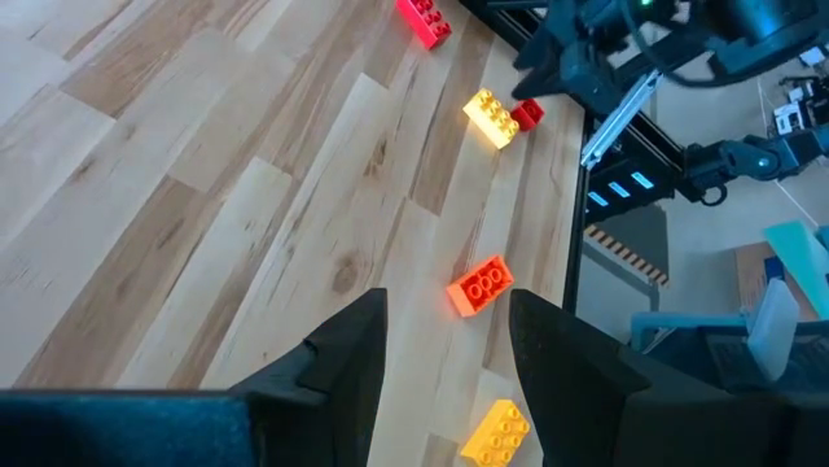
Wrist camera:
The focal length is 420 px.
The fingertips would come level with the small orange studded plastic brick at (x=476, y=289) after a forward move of 0.256 meters.
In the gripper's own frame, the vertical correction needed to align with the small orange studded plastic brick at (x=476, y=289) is 0.124 meters down.
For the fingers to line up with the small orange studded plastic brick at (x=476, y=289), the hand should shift 0.044 meters to the right.
